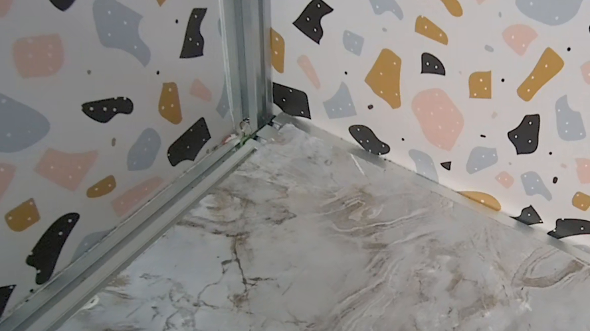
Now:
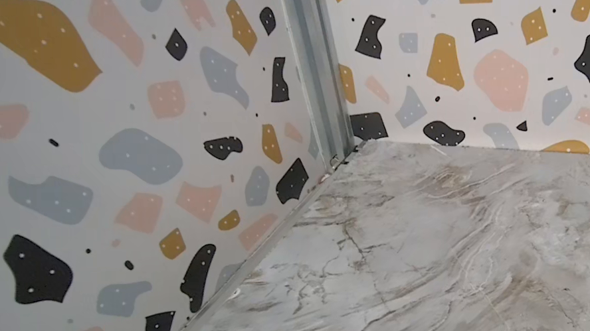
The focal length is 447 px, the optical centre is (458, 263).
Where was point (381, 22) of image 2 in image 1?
[328, 10]
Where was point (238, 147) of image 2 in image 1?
[126, 108]
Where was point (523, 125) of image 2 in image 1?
[447, 164]
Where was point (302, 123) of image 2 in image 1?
[214, 80]
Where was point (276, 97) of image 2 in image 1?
[186, 53]
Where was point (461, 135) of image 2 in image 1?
[386, 148]
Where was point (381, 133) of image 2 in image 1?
[304, 113]
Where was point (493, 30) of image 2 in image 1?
[441, 70]
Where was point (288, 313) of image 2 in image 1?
out of view
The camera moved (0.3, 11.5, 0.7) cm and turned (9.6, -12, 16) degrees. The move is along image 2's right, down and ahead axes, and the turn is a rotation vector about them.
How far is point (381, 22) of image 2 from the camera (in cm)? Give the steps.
Match in image 1: (328, 10)
Lens distortion: small, but non-square pixels can throw off triangulation
Depth by eye ≈ 46.9 cm
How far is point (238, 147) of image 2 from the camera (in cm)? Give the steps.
Match in image 1: (126, 108)
Lens distortion: small, but non-square pixels can throw off triangulation
Depth by eye ≈ 41.6 cm
